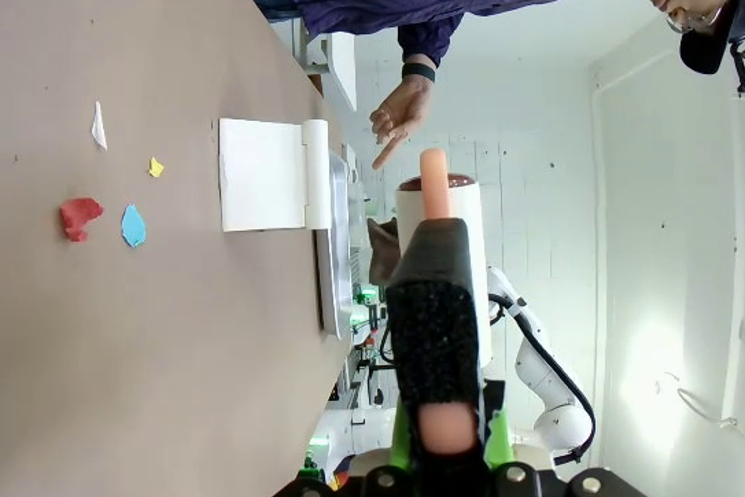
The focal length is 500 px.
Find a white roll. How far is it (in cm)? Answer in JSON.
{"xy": [314, 132], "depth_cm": 46.7}
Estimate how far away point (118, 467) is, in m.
0.227
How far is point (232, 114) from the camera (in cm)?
45.3
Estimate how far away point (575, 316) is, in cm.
421.3
